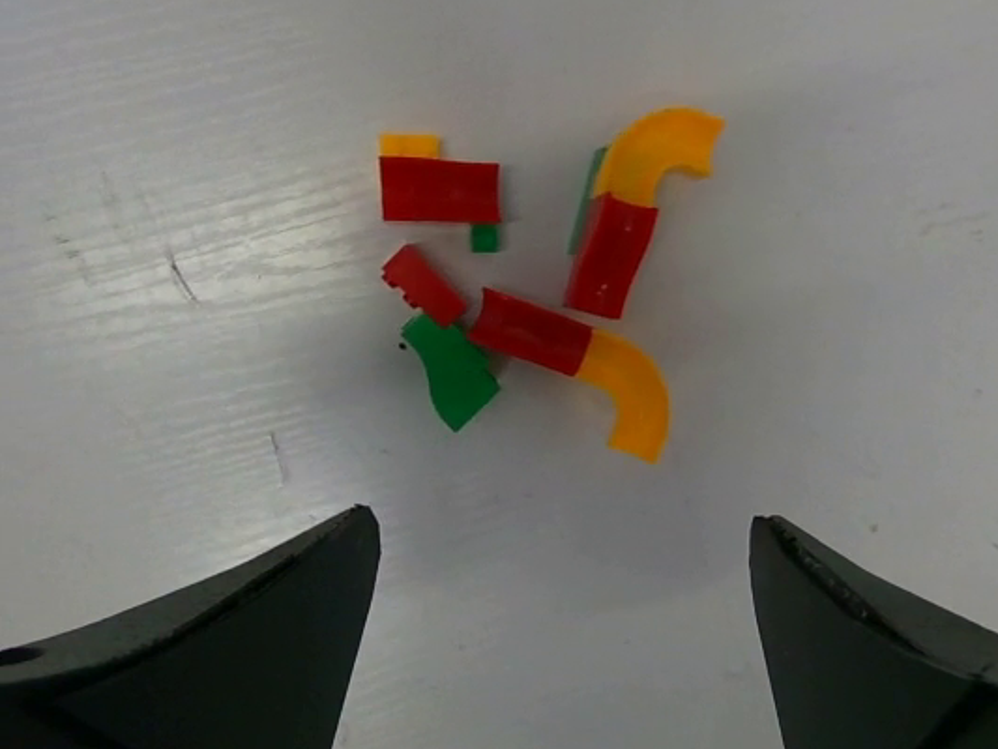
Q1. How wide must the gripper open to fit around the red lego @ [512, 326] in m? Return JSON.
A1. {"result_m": 0.016}

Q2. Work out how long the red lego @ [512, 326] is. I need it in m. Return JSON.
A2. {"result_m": 0.032}

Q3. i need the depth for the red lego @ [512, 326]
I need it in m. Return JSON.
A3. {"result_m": 0.211}

